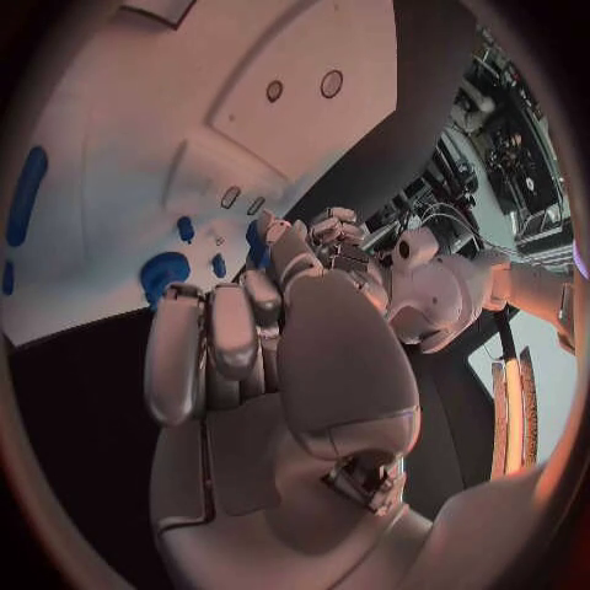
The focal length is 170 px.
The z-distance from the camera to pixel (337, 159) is 18 cm.
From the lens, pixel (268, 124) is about 10 cm away.
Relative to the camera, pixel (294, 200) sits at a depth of 21 cm.
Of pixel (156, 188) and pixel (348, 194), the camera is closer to pixel (156, 188).
